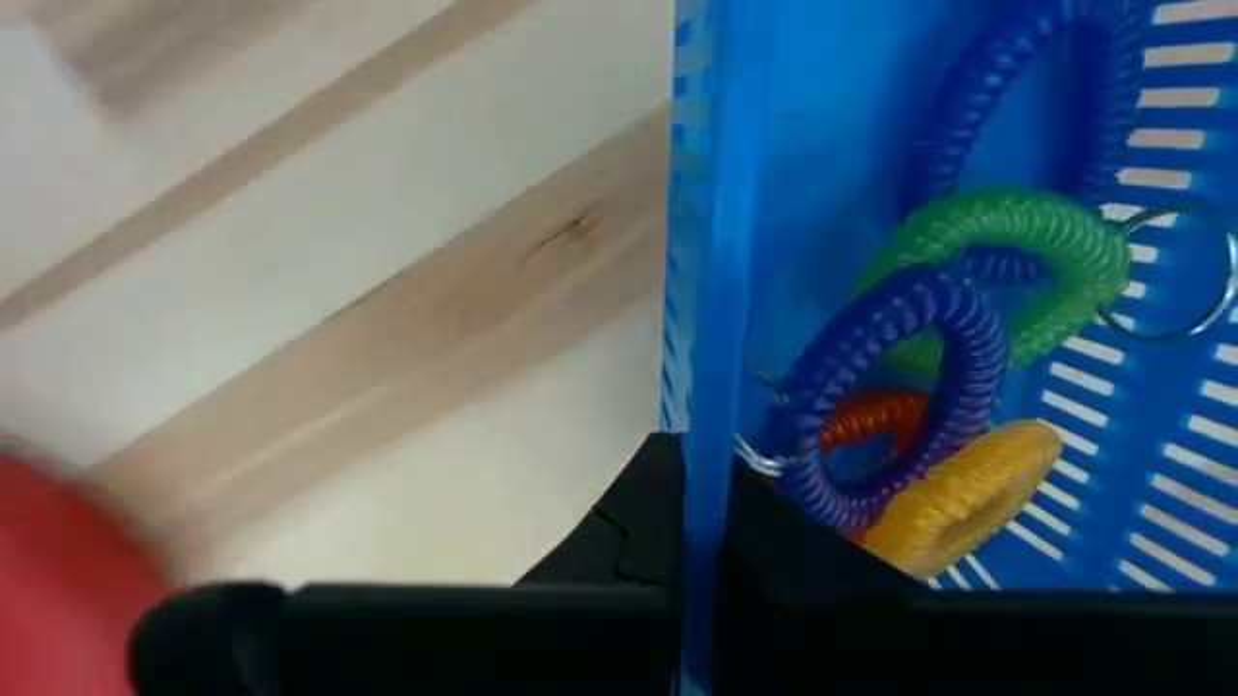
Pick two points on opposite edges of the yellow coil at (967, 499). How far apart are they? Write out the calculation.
True size ≈ 1.8 cm
Endpoints: (941, 464), (992, 532)
Size in the image = √((992 - 941)² + (532 - 464)²) = 85 px
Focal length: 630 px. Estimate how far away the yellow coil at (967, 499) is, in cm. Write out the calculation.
Depth = focal length · true size / size in the image = 630 · 1.8 / 85 = 13.3 cm
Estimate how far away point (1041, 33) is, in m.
0.141
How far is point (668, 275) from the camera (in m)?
0.131
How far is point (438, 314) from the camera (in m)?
0.167
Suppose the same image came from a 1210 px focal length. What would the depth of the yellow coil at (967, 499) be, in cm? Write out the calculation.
Depth = focal length · true size / size in the image = 1210 · 1.8 / 85 = 25.6 cm
